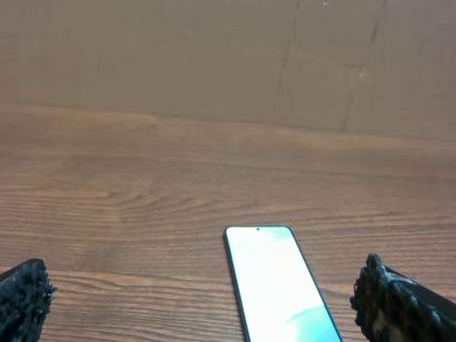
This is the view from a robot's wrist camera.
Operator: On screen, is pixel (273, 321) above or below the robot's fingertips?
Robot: below
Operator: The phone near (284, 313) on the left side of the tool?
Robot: nope
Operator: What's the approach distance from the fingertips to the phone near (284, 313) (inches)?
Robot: ~4.6 in
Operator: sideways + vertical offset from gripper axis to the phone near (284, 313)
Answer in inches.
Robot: 2.5 in to the right, 6.3 in down
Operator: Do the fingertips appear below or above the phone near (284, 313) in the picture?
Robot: above
